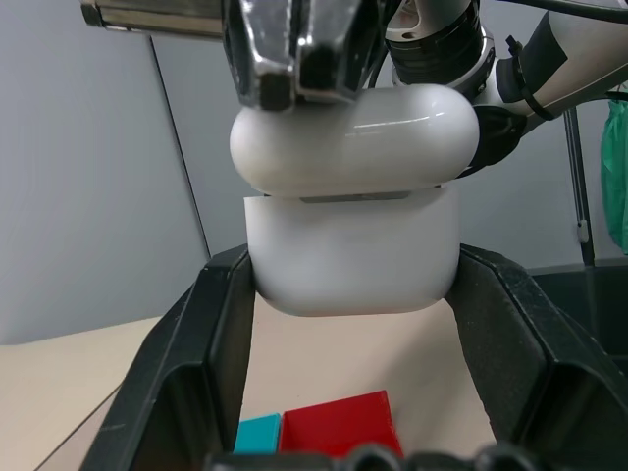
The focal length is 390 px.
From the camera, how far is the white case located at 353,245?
8.2 cm
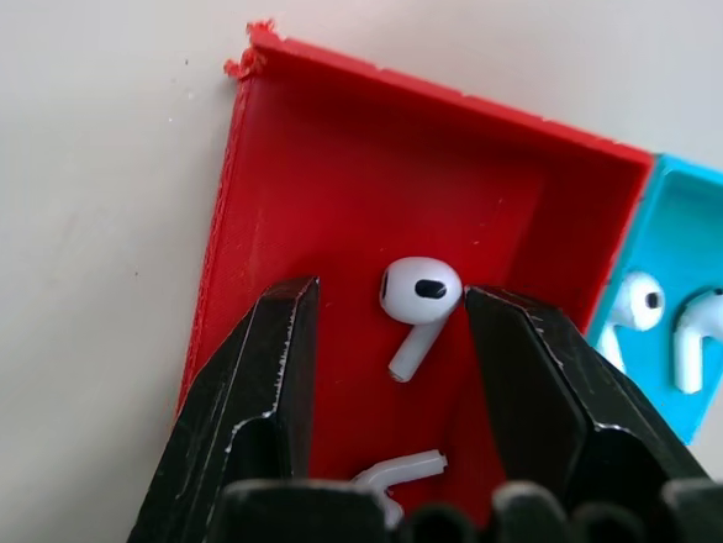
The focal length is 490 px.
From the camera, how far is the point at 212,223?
9.7 cm
